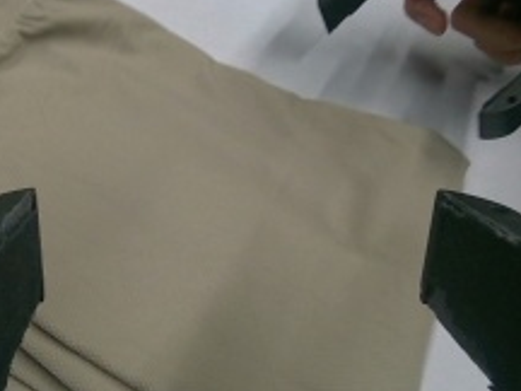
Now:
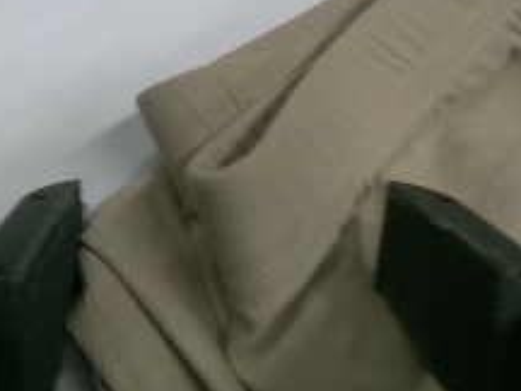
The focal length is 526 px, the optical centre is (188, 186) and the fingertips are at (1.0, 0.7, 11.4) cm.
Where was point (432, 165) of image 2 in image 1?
out of view
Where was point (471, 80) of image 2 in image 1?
[1, 50]
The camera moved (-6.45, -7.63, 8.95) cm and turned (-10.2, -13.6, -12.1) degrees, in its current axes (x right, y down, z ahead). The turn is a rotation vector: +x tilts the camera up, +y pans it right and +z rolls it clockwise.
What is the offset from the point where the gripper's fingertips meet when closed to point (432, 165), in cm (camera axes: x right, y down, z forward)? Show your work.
In image 1: out of view, so can't triangulate
Depth by eye: about 10.6 cm
Right of the camera = (x - centre x) * depth / focal length = (432 - 188) * 10.6 / 526 = 4.9 cm
Down from the camera = (y - centre y) * depth / focal length = (165 - 186) * 10.6 / 526 = -0.4 cm
From the fingertips = (right, down, depth) - fingertips = (4.9, -0.4, 10.6) - (1.0, 0.7, 11.4) = (3.9, -1.1, -0.8) cm
Between the fingers? maybe
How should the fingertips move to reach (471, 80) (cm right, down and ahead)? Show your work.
In image 1: (1, 50)
Lens distortion: small
Without the rotation = (1, 50) rotated by (10.2, 13.6, 12.1) degrees = (167, -71)
Parallax in x = 167 - 471 = -304 px
Pixels from centre = 167 - 188 = -21 px
Depth = (focal length * move right - pixels from centre * move ahead) / parallax = (526 * (-6.45) - (-21) * 8.95) / (-304) = (-3392.7 - (-187.95)) / (-304) = -3204.75 / (-304) = 10.5 cm
Right of the camera = (x - centre x) * depth / focal length = (471 - 188) * 10.5 / 526 = 5.6 cm
Down from the camera = (y - centre y) * depth / focal length = (80 - 186) * 10.5 / 526 = -2.1 cm
From the fingertips = (right, down, depth) - fingertips = (5.6, -2.1, 10.5) - (1.0, 0.7, 11.4) = (4.6, -2.8, -0.9) cm
Between the fingers? no
